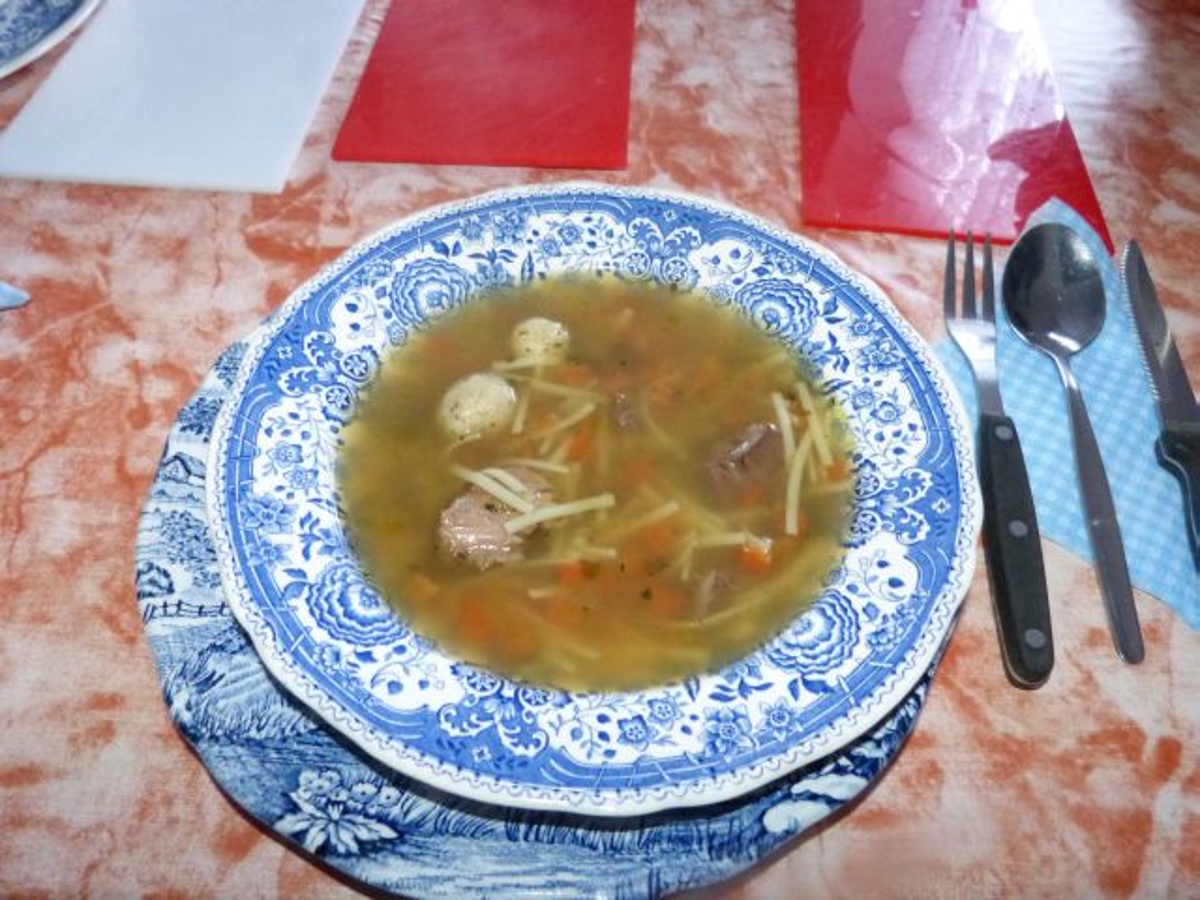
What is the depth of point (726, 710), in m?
0.262
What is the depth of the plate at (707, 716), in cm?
28.0
